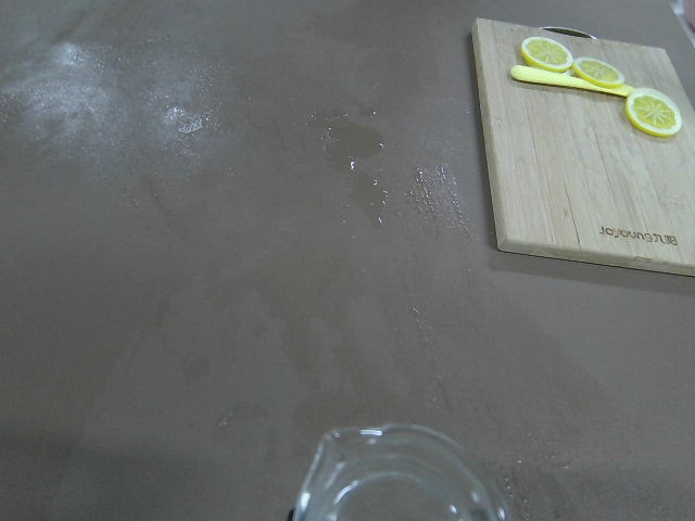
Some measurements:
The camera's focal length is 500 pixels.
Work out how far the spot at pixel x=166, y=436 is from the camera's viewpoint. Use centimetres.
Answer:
~30.5 cm.
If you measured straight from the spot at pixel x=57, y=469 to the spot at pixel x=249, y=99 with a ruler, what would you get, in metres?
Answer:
~0.347 m.
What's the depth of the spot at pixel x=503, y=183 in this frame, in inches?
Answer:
~17.4 in.
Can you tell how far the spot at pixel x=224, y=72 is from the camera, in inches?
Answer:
~19.8 in.
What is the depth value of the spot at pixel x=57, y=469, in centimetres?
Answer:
~28.8 cm.
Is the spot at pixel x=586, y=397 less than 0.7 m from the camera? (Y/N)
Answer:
Y.
